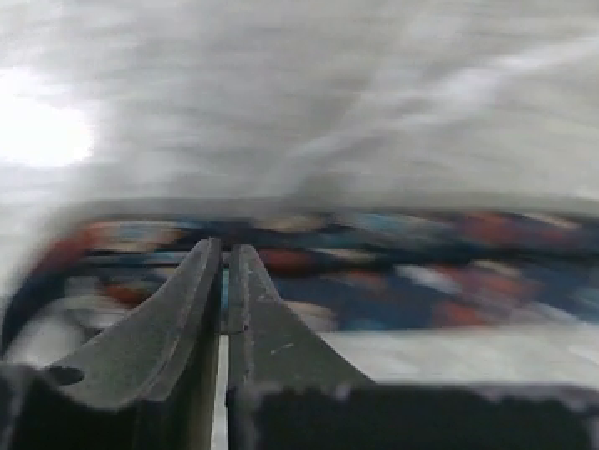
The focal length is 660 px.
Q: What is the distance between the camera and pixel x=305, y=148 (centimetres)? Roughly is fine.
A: 25
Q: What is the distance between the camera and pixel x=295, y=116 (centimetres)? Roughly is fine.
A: 25
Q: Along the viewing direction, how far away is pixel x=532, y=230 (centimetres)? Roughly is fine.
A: 27
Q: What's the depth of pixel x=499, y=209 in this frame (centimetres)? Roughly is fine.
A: 27
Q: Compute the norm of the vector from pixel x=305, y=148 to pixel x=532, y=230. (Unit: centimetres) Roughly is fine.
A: 10
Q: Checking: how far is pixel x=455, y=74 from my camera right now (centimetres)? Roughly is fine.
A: 25
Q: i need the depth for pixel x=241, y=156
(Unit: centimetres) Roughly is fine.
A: 25
